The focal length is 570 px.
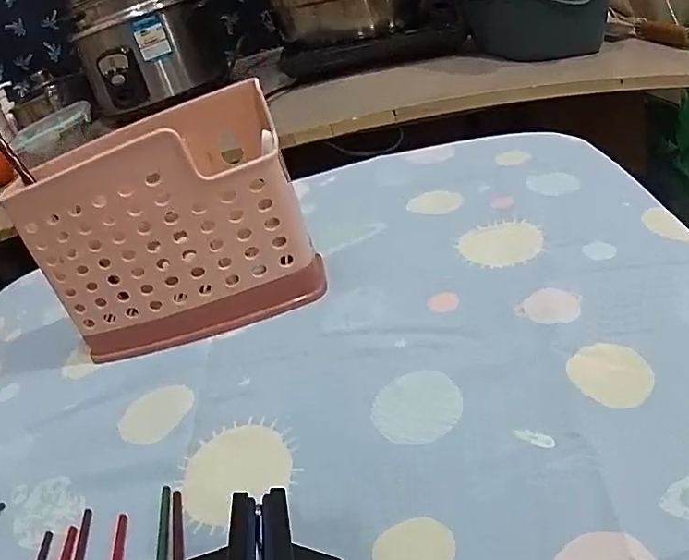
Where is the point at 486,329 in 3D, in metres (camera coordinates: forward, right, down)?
(0.321, 0.082, 0.026)

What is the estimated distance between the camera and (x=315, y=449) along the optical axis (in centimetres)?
27.8

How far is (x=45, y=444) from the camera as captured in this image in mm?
331

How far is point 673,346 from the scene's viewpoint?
0.28 meters

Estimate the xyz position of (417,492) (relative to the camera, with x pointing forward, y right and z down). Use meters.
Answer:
(0.241, 0.034, 0.092)

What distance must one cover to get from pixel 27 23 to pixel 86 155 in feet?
3.25

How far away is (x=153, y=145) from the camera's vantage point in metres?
0.32

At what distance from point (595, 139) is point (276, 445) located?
2.184 ft

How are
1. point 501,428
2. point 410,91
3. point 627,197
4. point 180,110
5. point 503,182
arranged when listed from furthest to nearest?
point 410,91 > point 503,182 > point 627,197 > point 180,110 > point 501,428

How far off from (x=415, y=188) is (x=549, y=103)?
305 mm

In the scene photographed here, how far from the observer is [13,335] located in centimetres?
48.2

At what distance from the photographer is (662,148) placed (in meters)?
0.80

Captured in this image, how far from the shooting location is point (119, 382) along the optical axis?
14.55 inches

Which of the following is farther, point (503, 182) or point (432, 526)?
point (503, 182)

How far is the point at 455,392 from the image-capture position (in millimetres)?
286

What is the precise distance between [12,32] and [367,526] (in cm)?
131.7

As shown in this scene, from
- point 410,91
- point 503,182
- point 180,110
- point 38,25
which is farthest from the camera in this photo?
point 38,25

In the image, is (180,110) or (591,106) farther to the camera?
(591,106)

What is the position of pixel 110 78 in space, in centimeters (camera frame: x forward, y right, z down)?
(85.8, -37.3, -35.0)

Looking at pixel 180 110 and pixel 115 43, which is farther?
pixel 115 43

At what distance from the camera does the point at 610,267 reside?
345 mm

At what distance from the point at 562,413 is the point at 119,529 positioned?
0.23 metres

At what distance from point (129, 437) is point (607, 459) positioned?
26.5cm
